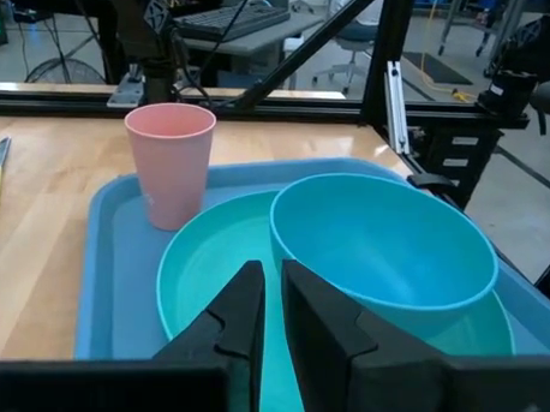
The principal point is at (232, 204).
Input: Please provide the x, y, z coordinates, in inches, of the pink cup in a frame centered at the closed fingertips of the gripper and aligned with the camera (x forward, y right, z down).
Output: 10.7, -2.8, -3.8
